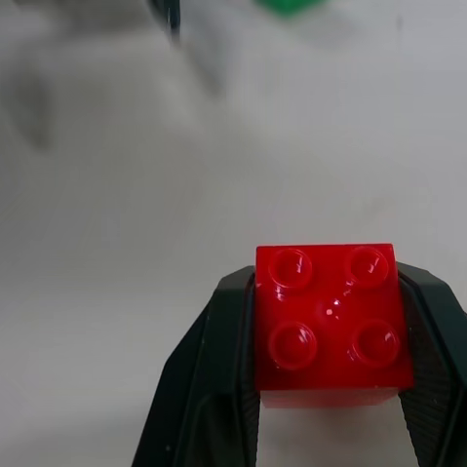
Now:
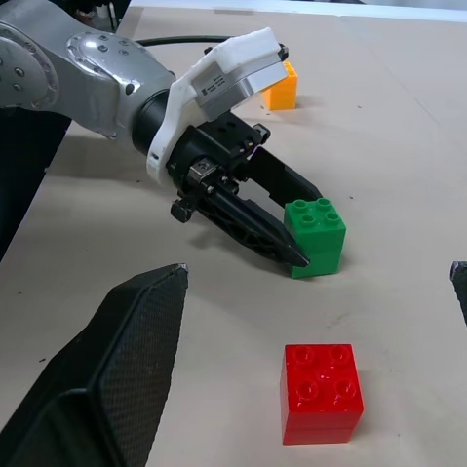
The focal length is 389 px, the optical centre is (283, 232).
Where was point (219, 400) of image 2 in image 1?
hidden
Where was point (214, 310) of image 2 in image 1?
[190, 214]
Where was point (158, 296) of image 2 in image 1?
on the gripper
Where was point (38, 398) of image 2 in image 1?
on the gripper
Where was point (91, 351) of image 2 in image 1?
on the gripper
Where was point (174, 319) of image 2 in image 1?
on the gripper
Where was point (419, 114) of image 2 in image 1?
out of view
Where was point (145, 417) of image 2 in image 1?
on the gripper
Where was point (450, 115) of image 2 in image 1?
out of view
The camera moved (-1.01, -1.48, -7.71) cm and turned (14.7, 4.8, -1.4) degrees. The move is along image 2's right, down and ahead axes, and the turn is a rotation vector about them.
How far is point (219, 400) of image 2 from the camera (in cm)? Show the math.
Same point in image 1: hidden, so can't triangulate
Estimated depth ≈ 18.8 cm
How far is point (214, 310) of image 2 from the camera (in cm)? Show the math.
Same point in image 1: (190, 214)
Lens distortion: small
With the camera's turn undone = (190, 214) rotated by (-14.7, -4.8, 1.4) degrees = (151, 313)
Shift in x = 151 − 214 = -63 px
Pixels from centre = 151 − 283 = -132 px
Depth = (focal length × move right − pixels from centre × move ahead) / shift = (389 × (-1.01) − (-132) × (-7.71)) / (-63) = (-392.89 − 1017.72) / (-63) = -1410.61 / (-63) = 22.4 cm
